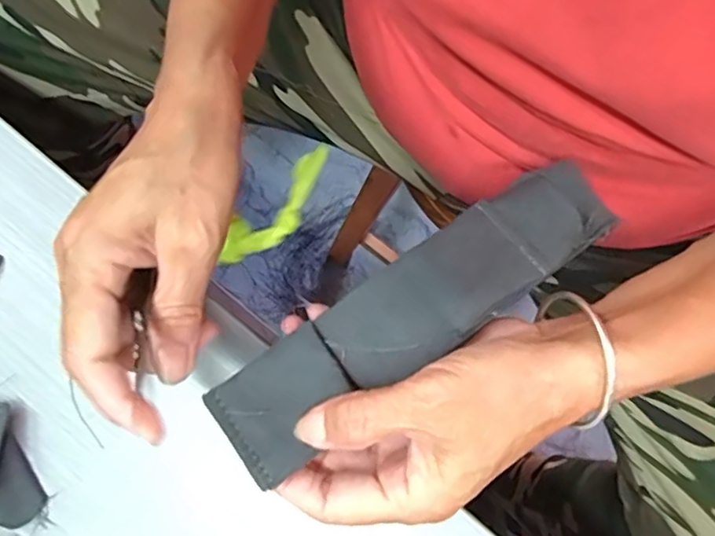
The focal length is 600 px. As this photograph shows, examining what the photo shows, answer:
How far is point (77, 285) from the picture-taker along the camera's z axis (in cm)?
22.0

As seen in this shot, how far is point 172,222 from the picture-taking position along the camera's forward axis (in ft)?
0.743

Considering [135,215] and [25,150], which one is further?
[25,150]

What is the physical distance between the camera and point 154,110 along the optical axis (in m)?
0.247

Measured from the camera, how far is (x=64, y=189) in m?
0.341

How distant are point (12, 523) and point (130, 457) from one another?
0.059 meters

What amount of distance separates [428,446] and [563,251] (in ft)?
0.344

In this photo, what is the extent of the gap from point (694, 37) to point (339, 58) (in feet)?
0.832

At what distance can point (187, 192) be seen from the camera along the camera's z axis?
227 mm

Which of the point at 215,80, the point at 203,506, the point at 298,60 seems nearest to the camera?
the point at 215,80

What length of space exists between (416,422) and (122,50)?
338 millimetres

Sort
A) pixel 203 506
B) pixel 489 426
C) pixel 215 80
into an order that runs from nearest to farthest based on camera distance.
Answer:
pixel 489 426 → pixel 215 80 → pixel 203 506

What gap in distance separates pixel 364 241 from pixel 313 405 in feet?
2.161

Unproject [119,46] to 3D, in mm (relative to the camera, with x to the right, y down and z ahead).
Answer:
(-163, -152, 414)

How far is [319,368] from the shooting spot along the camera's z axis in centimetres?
24.8

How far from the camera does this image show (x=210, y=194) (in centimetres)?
23.2

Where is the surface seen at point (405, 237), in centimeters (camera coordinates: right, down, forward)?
(8.7, -5.4, 108.2)

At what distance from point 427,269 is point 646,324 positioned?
0.091 meters

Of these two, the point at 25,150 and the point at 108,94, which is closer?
the point at 25,150

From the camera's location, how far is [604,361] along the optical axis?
0.230 meters

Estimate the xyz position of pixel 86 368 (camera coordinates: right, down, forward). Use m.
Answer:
(-0.099, 0.037, 0.221)

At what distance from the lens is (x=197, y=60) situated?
0.815 feet

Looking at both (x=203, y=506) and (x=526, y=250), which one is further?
(x=203, y=506)
